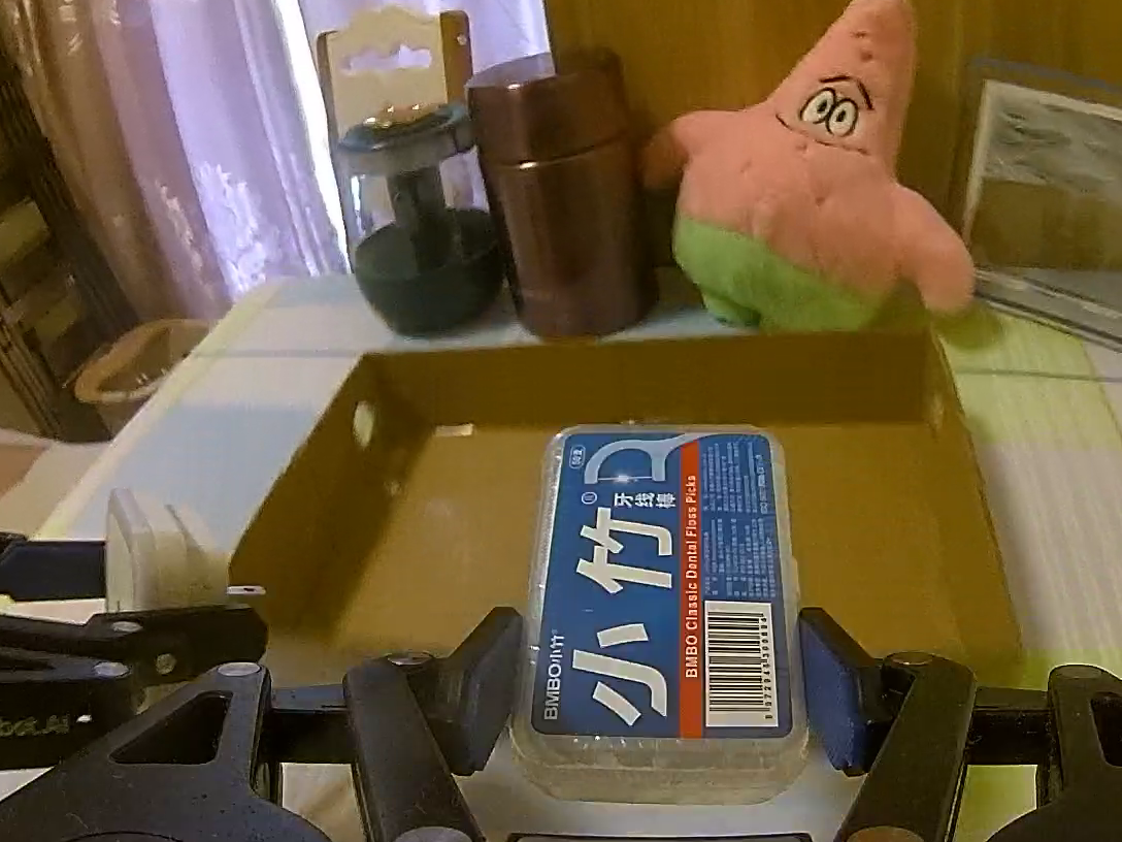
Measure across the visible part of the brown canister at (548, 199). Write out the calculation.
Actual span ≈ 10.7 cm
Edge pixels: (491, 215), (641, 176)
Span in pixels = √((641 − 491)² + (215 − 176)²) = 155 px
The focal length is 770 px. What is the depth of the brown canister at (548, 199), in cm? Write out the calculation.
Distance = focal length × actual span / span in pixels = 770 × 10.7 / 155 = 53.2 cm
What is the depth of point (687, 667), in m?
0.12
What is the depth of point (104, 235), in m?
1.70
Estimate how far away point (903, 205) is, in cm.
44.8
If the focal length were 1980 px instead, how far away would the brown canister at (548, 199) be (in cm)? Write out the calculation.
Distance = focal length × actual span / span in pixels = 1980 × 10.7 / 155 = 136.7 cm
